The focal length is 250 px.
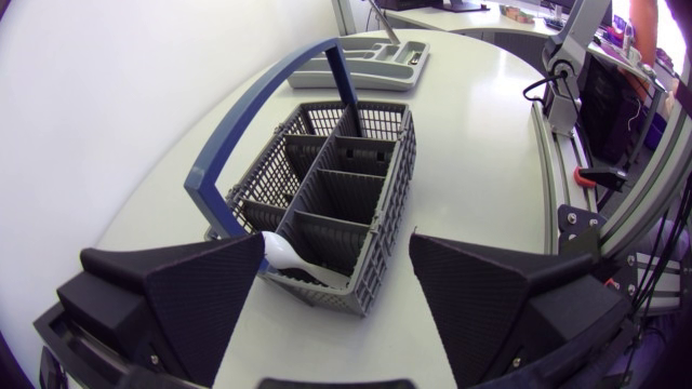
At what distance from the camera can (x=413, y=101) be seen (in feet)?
1.565

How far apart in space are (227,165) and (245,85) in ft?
1.400

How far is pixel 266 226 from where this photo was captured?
247mm

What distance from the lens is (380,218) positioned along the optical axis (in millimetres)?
180

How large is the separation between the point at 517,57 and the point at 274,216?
2.661 ft

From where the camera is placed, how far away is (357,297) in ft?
0.530

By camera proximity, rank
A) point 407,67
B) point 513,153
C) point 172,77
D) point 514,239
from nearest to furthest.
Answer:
point 514,239 → point 513,153 → point 407,67 → point 172,77

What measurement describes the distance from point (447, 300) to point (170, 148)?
0.795 metres

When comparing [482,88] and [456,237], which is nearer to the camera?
[456,237]

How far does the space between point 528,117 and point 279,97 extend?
60.4 cm

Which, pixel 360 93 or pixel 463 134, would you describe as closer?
pixel 463 134

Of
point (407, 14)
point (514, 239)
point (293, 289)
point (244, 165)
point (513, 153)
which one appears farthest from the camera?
point (407, 14)

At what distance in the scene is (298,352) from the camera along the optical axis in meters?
0.217

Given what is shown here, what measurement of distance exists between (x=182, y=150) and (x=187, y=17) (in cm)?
42.9

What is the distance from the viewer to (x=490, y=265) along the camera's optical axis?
0.049 m

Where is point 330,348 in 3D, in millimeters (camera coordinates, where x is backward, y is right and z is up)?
(-216, -6, -184)

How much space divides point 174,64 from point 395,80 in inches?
24.98

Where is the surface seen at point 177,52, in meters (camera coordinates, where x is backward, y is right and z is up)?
(-0.564, -0.482, 0.379)

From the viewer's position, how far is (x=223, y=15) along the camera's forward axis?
0.652 metres

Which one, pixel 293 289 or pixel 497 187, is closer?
pixel 293 289

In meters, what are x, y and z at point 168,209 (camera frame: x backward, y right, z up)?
(-0.435, -0.360, -0.070)

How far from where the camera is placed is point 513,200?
274mm

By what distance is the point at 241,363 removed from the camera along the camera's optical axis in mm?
213
